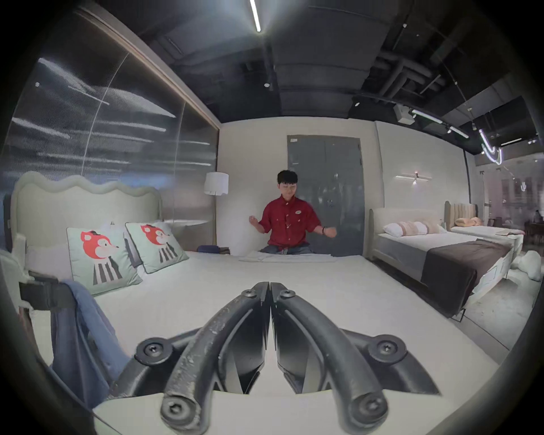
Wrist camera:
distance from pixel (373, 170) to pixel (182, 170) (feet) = 10.7
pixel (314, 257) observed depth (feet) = 4.0
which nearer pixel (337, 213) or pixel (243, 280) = pixel (243, 280)
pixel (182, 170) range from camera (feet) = 6.3
